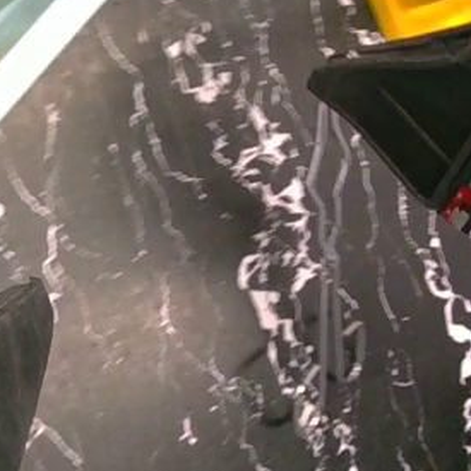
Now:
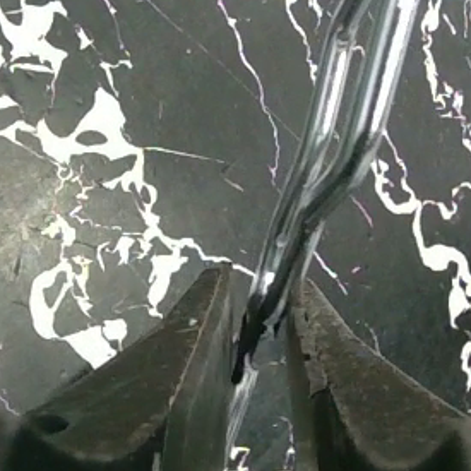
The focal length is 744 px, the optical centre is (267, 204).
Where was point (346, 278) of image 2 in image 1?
[398, 321]
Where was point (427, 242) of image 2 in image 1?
[453, 321]
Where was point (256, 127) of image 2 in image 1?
[365, 219]
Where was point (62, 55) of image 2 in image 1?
[283, 158]
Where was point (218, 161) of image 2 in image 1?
[342, 230]
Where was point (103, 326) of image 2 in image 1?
[268, 292]
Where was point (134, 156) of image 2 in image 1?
[303, 214]
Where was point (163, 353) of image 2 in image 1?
on the gripper
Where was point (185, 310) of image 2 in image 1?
on the gripper
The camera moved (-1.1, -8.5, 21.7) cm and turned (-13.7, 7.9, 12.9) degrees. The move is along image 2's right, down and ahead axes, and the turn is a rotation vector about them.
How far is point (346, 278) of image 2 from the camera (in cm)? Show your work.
Match in image 1: (398, 321)
Lens distortion: small
Without the rotation = (398, 321) rotated by (13.7, -7.9, -12.9) degrees = (297, 123)
Disparity in y = 123 - 278 = -155 px
Pixels from centre = 123 - 204 = -81 px
Depth = (focal length * move down - pixels from centre * move ahead) / disparity = (744 * (-8.5) - (-81) * 21.7) / (-155) = (-6324 - (-1757.7)) / (-155) = -4566.3 / (-155) = 29.5 cm
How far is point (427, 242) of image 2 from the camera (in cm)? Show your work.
Match in image 1: (453, 321)
Lens distortion: small
Without the rotation = (453, 321) rotated by (13.7, -7.9, -12.9) degrees = (348, 111)
Disparity in y = 111 - 242 = -131 px
Pixels from centre = 111 - 204 = -93 px
Depth = (focal length * move down - pixels from centre * move ahead) / disparity = (744 * (-8.5) - (-93) * 21.7) / (-131) = (-6324 - (-2018.1)) / (-131) = -4305.9 / (-131) = 32.9 cm
